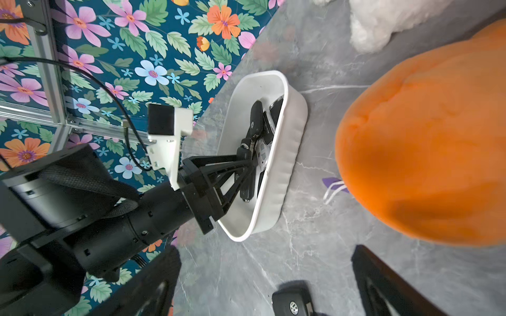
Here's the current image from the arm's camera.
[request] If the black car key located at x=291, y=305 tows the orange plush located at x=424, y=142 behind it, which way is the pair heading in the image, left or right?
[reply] Left.
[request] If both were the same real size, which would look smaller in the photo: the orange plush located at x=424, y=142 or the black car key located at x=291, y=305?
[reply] The black car key.
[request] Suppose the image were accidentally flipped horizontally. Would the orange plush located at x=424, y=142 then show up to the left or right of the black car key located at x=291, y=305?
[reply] Left.
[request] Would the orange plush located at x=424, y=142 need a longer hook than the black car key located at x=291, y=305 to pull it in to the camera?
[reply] No.
